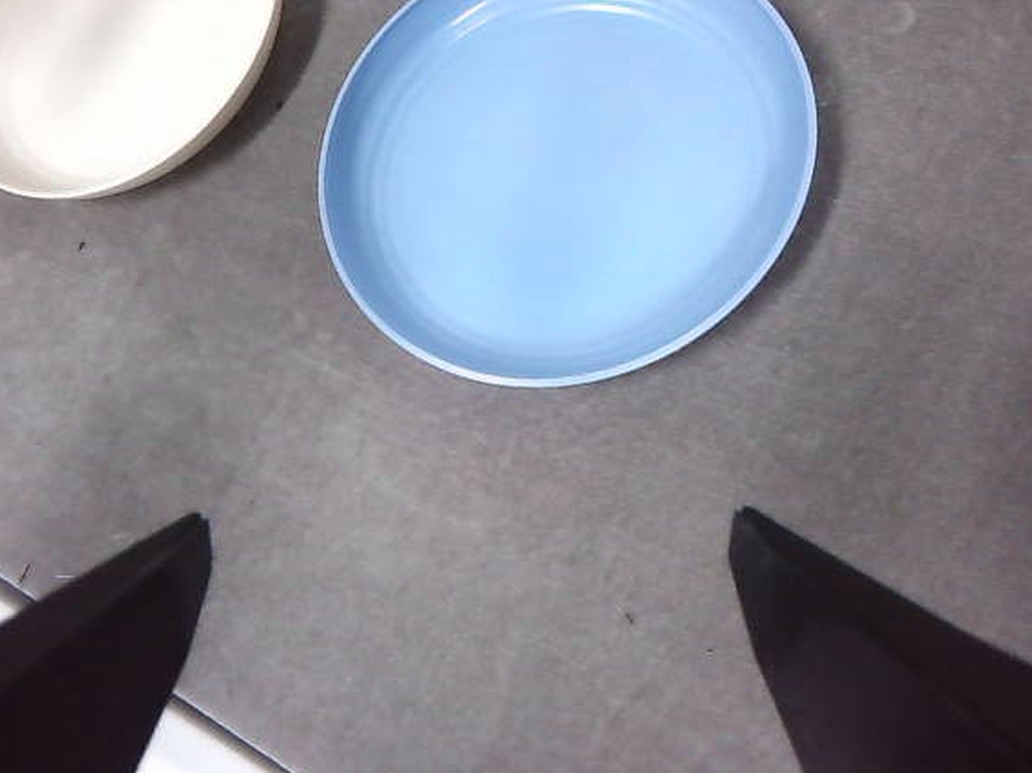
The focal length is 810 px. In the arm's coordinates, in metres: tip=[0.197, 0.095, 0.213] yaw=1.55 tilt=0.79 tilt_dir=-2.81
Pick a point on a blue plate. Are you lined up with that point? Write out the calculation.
Blue plate: pixel (569, 154)
Spot straight below the gripper: (639, 603)
Offset right in the picture ≈ -0.017 m
Offset up in the picture ≈ 0.183 m
Picture right, in the arm's axes = (cos(yaw), sin(yaw)) = (cos(1.55), sin(1.55)) = (0.021, 1.000)
Picture up, in the arm's axes = (-sin(yaw), cos(yaw)) = (-1.000, 0.021)
Move = offset right × picture right + offset up × picture up = -0.017 × (0.021, 1.000) + 0.183 × (-1.000, 0.021) = (-0.183, -0.013) m
Goal = tip + move = (0.197, 0.095) + (-0.183, -0.013) = (0.014, 0.082) m
Length of the move = √((-0.183)² + (-0.013)²) = 0.183 m
Lined up (within 0.02 m)? 0.183 ≥ 0.02, so no
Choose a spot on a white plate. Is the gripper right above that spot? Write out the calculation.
White plate: pixel (109, 46)
Spot straight below the gripper: (639, 603)
Offset right in the picture ≈ -0.257 m
Offset up in the picture ≈ 0.281 m
Picture right, in the arm's axes = (cos(yaw), sin(yaw)) = (cos(1.55), sin(1.55)) = (0.021, 1.000)
Picture up, in the arm's axes = (-sin(yaw), cos(yaw)) = (-1.000, 0.021)
Move = offset right × picture right + offset up × picture up = -0.257 × (0.021, 1.000) + 0.281 × (-1.000, 0.021) = (-0.286, -0.251) m
Goal = tip + move = (0.197, 0.095) + (-0.286, -0.251) = (-0.089, -0.156) m
Length of the move = √((-0.286)² + (-0.251)²) = 0.381 m
Lined up (within 0.02 m)? 0.381 ≥ 0.02, so no
